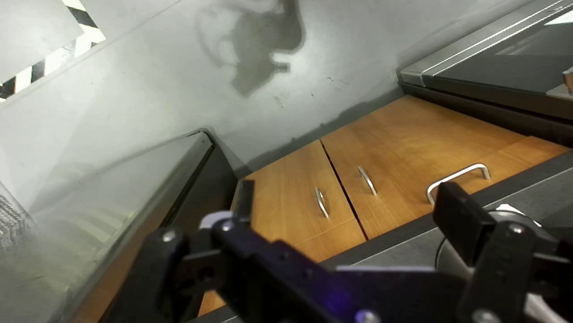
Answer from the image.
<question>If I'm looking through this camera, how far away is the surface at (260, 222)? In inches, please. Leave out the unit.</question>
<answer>32.7</answer>
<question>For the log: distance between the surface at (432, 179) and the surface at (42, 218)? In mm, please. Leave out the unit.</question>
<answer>1179</answer>
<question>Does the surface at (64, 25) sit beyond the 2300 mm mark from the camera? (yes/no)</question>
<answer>no</answer>
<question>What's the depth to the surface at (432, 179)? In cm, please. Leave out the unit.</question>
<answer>60.2</answer>
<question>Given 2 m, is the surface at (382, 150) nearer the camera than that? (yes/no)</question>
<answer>yes</answer>
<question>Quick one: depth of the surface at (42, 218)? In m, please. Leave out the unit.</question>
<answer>1.078</answer>
